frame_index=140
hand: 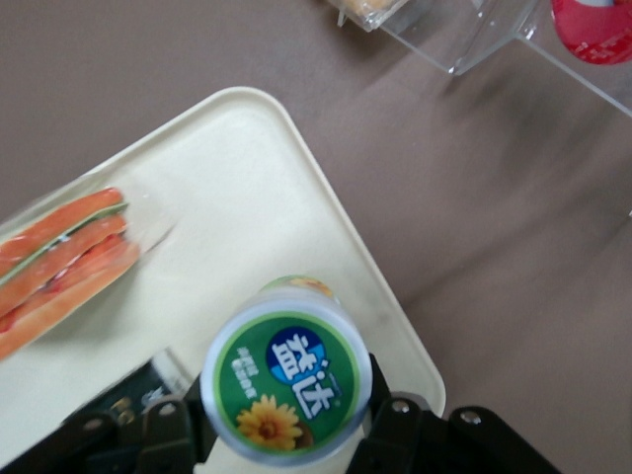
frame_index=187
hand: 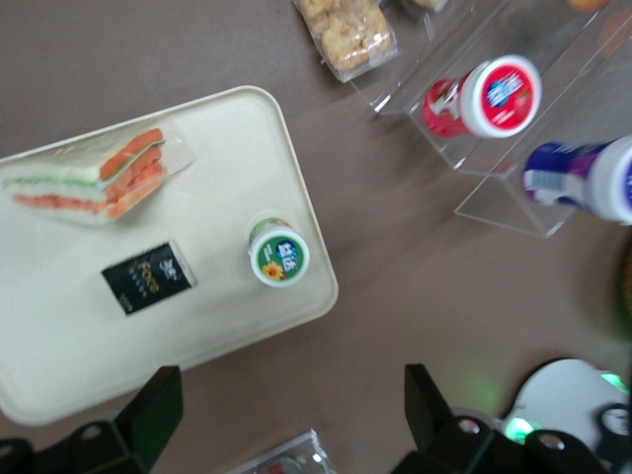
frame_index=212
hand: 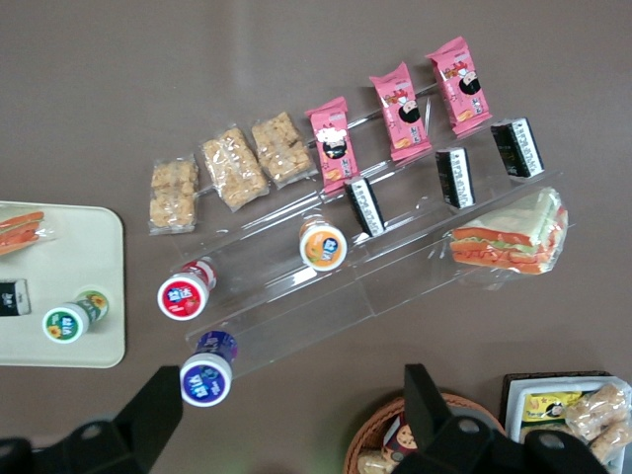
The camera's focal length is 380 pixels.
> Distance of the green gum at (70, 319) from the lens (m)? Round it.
about 0.53 metres
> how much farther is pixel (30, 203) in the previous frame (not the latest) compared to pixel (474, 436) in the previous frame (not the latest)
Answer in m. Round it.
about 0.25 metres
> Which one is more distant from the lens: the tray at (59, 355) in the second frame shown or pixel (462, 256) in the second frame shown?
pixel (462, 256) in the second frame shown
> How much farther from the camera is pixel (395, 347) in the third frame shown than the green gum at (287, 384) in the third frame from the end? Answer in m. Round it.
0.54 metres
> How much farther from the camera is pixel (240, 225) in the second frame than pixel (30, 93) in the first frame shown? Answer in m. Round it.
0.17 metres
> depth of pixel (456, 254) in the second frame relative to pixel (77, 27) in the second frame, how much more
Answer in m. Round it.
about 0.13 metres
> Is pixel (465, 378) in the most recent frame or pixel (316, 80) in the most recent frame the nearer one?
pixel (316, 80) in the most recent frame
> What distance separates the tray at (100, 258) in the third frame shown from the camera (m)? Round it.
about 0.60 metres
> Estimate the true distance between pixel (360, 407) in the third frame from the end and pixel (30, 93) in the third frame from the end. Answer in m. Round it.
about 0.28 metres
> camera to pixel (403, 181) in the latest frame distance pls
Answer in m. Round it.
about 0.61 metres
